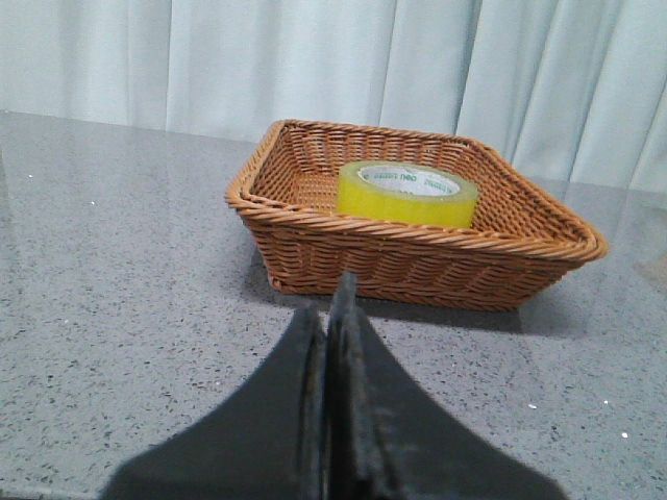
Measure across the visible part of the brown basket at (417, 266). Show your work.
True span ≈ 23.8 cm
Opposite edges: (226, 200), (599, 233)
Span in the image = √((599 − 226)² + (233 − 200)²) = 374 px
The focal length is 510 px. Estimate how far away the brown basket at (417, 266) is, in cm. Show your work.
Depth = focal length × true span / span in the image = 510 × 23.8 / 374 = 32.5 cm
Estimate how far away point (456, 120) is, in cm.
76.3
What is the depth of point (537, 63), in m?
0.74
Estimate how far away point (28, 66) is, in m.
0.74
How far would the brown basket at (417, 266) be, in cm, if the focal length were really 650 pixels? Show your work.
Depth = focal length × true span / span in the image = 650 × 23.8 / 374 = 41.4 cm
